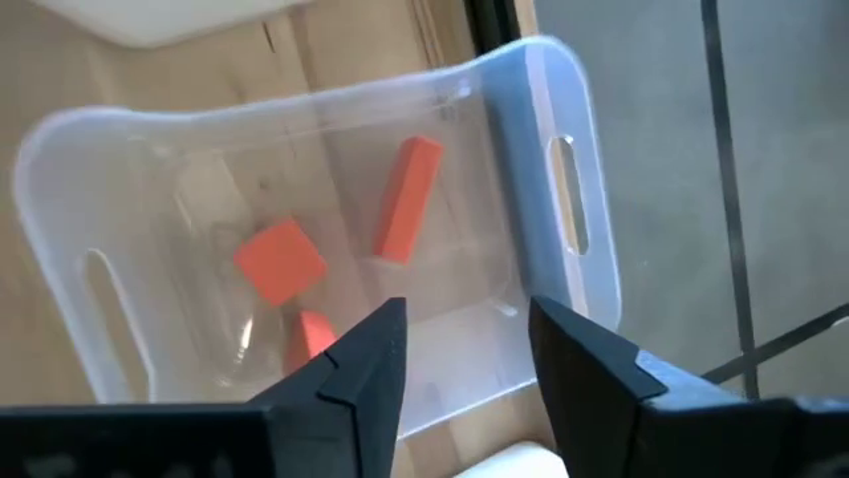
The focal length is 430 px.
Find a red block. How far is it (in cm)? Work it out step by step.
Position in the image: (281, 263)
Edges: (259, 232), (301, 291)
Span in pixels = sqrt((301 - 259)^2 + (291 - 232)^2) = 72 px
True span ≈ 3.2 cm
Distance from the camera = focal length * true span / span in pixels = 430 * 3.2 / 72 = 19.1 cm
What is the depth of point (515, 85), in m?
0.23
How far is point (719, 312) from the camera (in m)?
1.63
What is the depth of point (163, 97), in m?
0.20
